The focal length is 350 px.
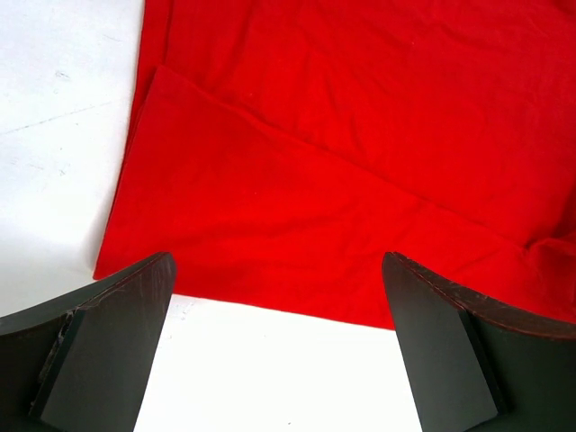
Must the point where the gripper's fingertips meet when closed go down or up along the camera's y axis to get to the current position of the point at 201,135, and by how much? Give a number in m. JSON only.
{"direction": "up", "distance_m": 0.072}

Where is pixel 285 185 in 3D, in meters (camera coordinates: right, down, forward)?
(-0.003, -0.025, 0.252)

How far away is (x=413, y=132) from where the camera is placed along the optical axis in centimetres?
29.1

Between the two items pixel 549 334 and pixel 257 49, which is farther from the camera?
pixel 257 49

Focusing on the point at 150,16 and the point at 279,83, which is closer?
the point at 150,16

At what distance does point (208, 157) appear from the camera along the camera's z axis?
230mm

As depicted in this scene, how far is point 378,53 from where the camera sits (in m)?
0.275

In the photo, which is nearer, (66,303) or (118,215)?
(66,303)

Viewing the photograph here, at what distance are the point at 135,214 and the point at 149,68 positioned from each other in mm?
90

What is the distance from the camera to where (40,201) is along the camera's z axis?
0.651 ft

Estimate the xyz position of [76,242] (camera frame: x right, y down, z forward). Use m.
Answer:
(-0.127, 0.013, 0.206)

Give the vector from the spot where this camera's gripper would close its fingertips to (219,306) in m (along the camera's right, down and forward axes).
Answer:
(-0.043, 0.042, 0.091)

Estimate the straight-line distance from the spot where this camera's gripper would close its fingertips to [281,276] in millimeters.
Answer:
108

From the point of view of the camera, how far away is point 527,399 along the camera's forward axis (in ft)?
0.205

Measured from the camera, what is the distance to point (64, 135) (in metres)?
0.201

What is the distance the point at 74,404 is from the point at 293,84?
22.6 cm

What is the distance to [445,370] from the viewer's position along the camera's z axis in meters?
0.092

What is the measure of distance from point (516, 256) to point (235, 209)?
0.925 feet

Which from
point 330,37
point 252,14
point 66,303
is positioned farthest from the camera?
point 330,37

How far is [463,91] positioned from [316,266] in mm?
205

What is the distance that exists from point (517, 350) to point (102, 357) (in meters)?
0.098

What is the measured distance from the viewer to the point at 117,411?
4.00 inches

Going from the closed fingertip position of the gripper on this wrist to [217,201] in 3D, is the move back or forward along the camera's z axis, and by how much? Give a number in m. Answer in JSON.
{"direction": "forward", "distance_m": 0.085}

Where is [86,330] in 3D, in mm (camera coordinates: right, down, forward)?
(-51, 27, 87)

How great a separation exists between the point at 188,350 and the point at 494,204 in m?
0.296

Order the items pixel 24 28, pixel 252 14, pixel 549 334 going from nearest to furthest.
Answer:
pixel 549 334
pixel 24 28
pixel 252 14

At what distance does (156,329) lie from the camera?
132 millimetres
